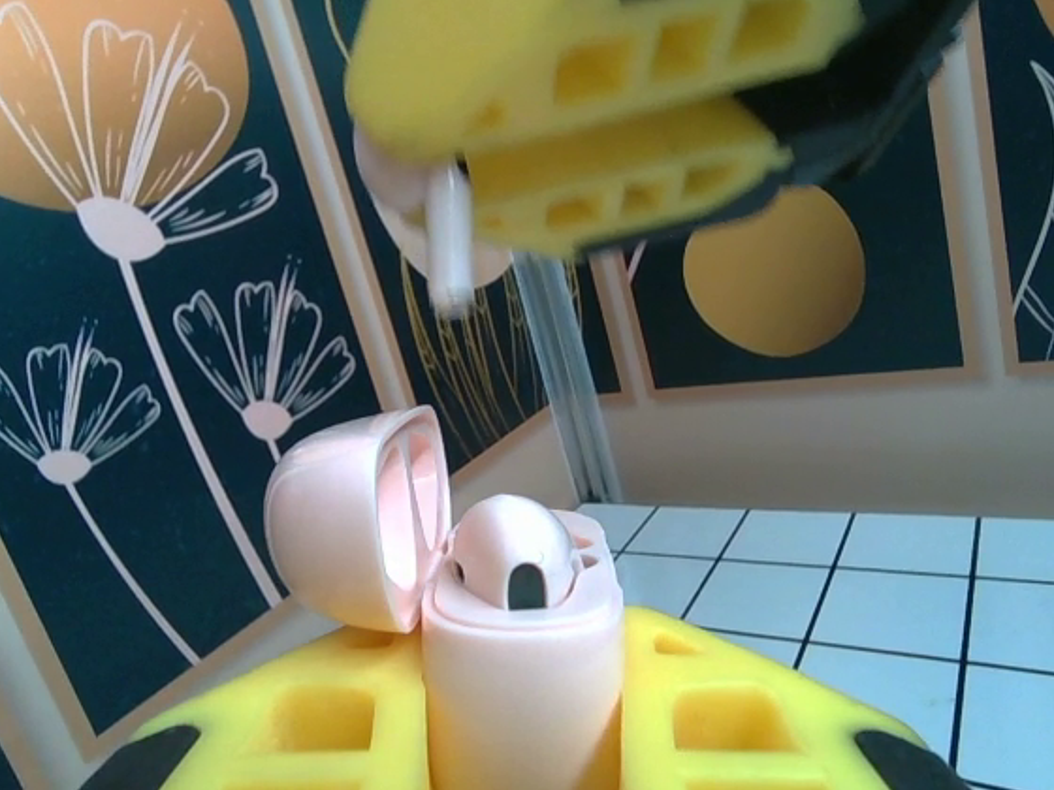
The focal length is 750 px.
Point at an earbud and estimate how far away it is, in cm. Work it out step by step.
Pixel: (512, 555)
Edge pixels: (458, 526), (572, 583)
Span in pixels = √((572 − 458)² + (583 − 526)²) = 127 px
Real span ≈ 1.3 cm
Distance from the camera = focal length × real span ÷ span in pixels = 750 × 1.3 ÷ 127 = 7.7 cm
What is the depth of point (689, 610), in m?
0.614
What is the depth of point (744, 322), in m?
0.765
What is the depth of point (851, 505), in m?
0.760
